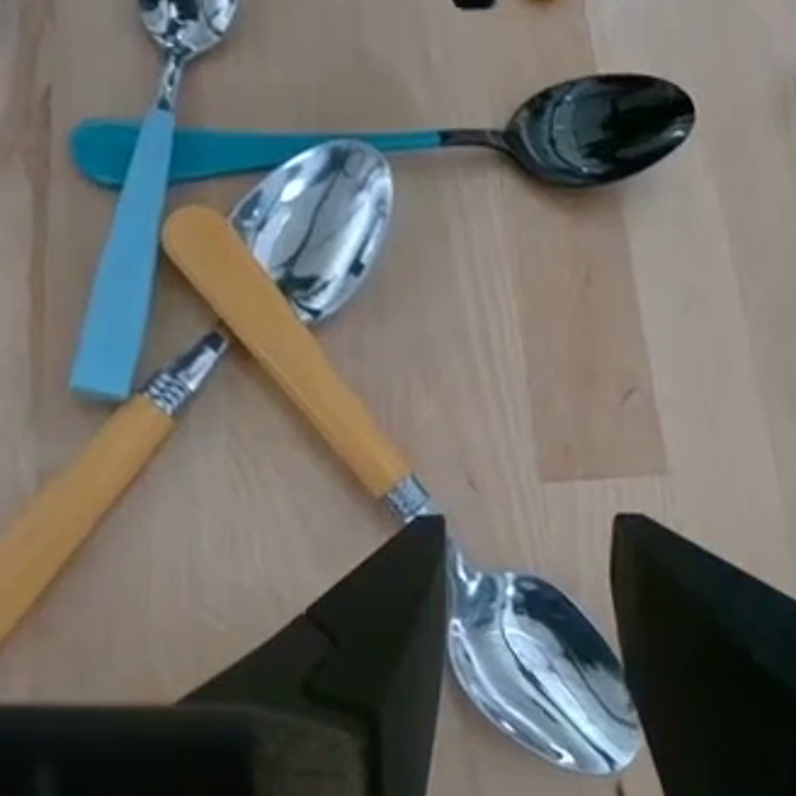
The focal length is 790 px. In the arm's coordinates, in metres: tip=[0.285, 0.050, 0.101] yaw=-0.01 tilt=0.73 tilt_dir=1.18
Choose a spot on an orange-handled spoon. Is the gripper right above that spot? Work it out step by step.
Orange-handled spoon: at (542, 668)
Spot straight below the gripper: (358, 596)
Offset right in the picture ≈ 0.045 m
Offset up in the picture ≈ -0.019 m
Picture right, in the arm's axes = (cos(yaw), sin(yaw)) = (cos(-0.01), sin(-0.01)) = (1.000, -0.010)
Picture up, in the arm's axes = (-sin(yaw), cos(yaw)) = (0.010, 1.000)
Move = offset right × picture right + offset up × picture up = 0.045 × (1.000, -0.010) + (-0.019) × (0.010, 1.000) = (0.045, -0.019) m
New position = tip + move = (0.285, 0.050) + (0.045, -0.019) = (0.330, 0.031) m
Length of the move = √(0.045² + (-0.019)²) = 0.049 m
Lined up (within 0.02 m)? 0.049 ≥ 0.02, so no
